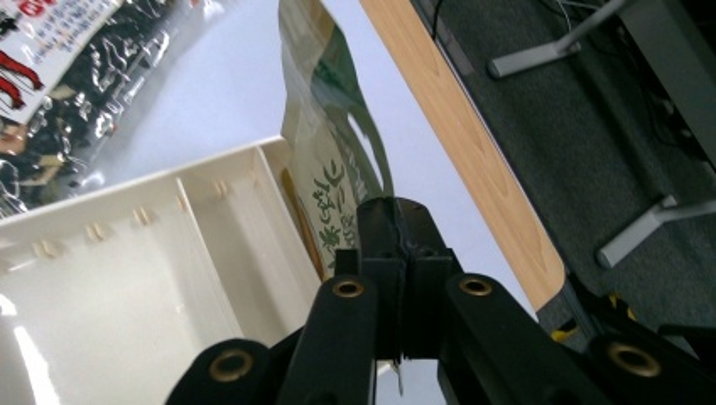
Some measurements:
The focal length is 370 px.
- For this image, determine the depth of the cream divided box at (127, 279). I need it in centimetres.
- Roughly 22.4 cm
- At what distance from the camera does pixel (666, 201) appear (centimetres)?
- Roughly 144.1 cm
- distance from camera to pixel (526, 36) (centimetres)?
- Roughly 145.9 cm
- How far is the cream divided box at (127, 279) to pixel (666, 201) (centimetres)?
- Roughly 182.7 cm
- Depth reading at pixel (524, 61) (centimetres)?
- Roughly 137.4 cm
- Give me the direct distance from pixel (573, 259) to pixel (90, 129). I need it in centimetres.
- Roughly 139.1 cm
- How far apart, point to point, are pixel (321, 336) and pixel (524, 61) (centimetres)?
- Roughly 156.2 cm
